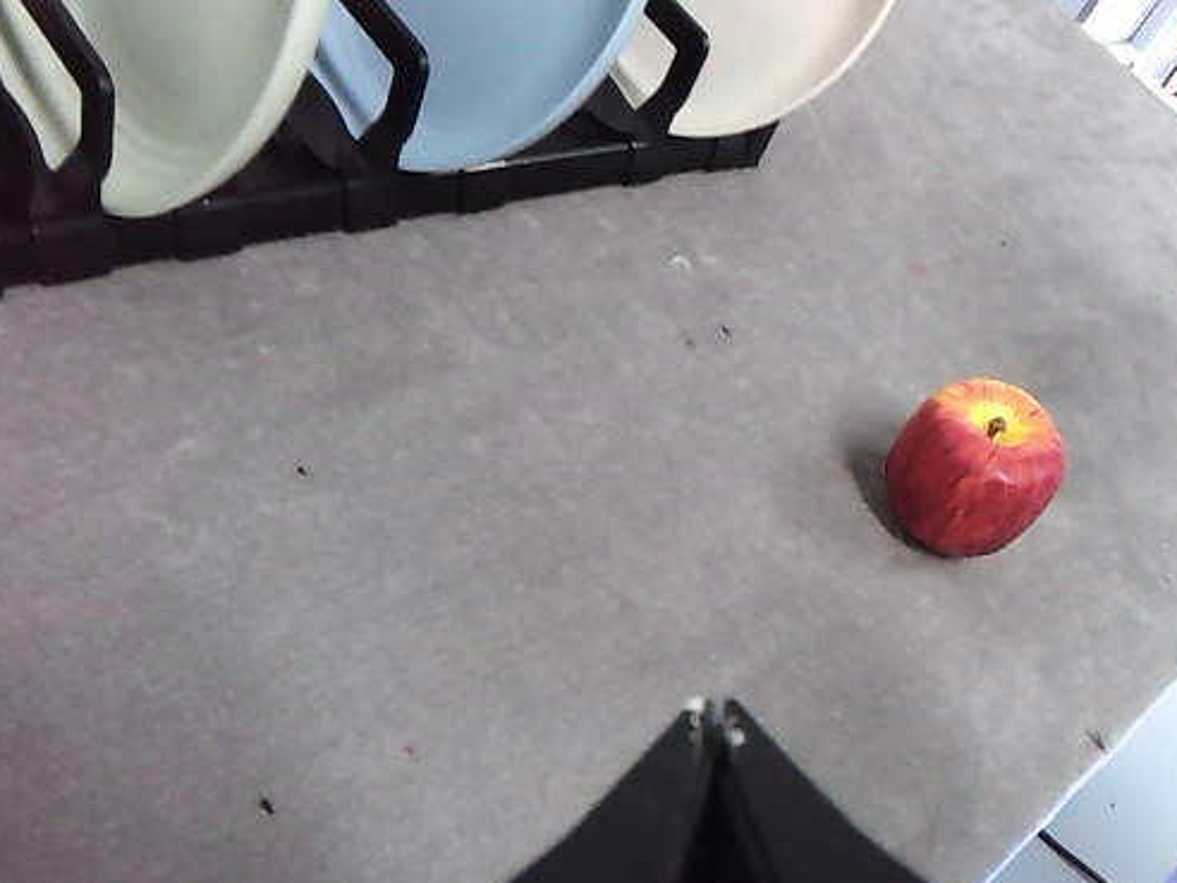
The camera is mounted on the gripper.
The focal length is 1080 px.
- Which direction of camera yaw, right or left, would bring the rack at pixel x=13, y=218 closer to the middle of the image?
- left
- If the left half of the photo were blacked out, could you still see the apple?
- yes
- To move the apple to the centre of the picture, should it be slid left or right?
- left
